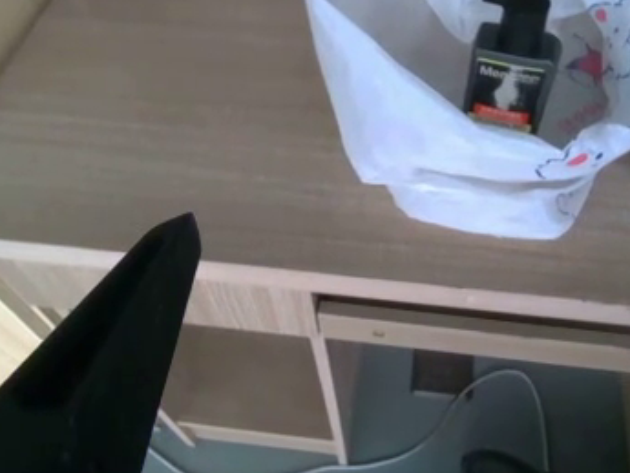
In camera coordinates, the spot at (x=258, y=221) has a depth of 47.0 cm.
In the real scene, the spot at (x=123, y=240) and the spot at (x=39, y=196) are separated by 8.8 cm, point to point.
From where the picture was taken, the spot at (x=619, y=123) is about 41.9 cm away.
From the lens, the spot at (x=123, y=240) is about 46.9 cm away.
Depth-wise, of the spot at (x=612, y=400) and the spot at (x=39, y=196), the nearer is the spot at (x=39, y=196).
Looking through the camera, the spot at (x=397, y=48) is about 53.4 cm away.
The distance separating the spot at (x=258, y=221) and the spot at (x=619, y=123) is roughly 27.6 cm.
In this image, the depth of the spot at (x=481, y=238) is roughly 44.8 cm.
